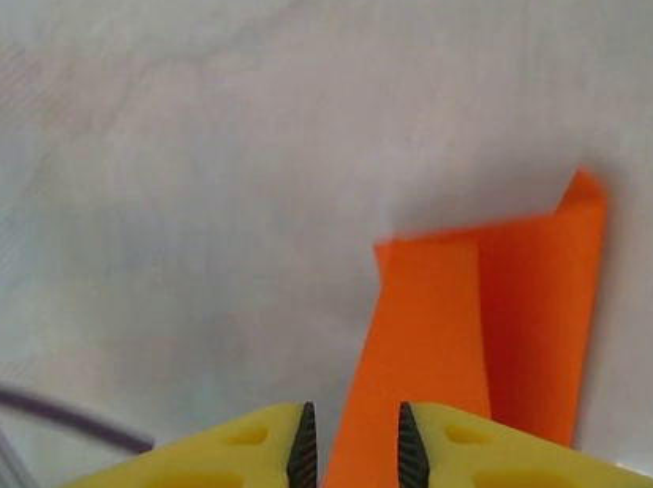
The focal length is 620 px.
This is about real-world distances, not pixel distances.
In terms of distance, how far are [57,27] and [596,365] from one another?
0.396m

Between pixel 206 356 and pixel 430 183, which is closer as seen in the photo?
pixel 430 183

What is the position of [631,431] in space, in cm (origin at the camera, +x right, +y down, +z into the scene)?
(7.9, 4.8, 16.0)

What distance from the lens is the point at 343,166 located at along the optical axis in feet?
0.744

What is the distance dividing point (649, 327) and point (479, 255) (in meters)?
0.050

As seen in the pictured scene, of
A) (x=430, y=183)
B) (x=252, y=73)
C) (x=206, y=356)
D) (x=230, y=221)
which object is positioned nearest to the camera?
(x=430, y=183)

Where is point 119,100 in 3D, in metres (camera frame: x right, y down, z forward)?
(-0.119, -0.083, 0.355)

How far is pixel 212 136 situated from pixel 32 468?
0.386 metres

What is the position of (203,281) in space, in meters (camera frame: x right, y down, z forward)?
(-0.060, 0.018, 0.306)

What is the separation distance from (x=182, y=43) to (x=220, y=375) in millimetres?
162

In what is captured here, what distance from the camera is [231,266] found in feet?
0.942

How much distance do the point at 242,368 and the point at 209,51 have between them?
147 millimetres

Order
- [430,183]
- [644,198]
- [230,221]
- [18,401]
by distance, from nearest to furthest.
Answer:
1. [644,198]
2. [430,183]
3. [230,221]
4. [18,401]

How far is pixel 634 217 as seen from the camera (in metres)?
0.153

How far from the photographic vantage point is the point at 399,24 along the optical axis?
20.1cm

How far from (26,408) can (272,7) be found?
427 mm

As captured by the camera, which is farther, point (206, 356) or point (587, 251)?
point (206, 356)

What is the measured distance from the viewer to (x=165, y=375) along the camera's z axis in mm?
344

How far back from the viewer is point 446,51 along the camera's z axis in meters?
0.188

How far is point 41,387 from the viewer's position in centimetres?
49.3

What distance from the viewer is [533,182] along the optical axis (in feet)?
0.564

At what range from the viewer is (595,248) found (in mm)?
159

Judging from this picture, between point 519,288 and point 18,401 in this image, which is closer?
point 519,288
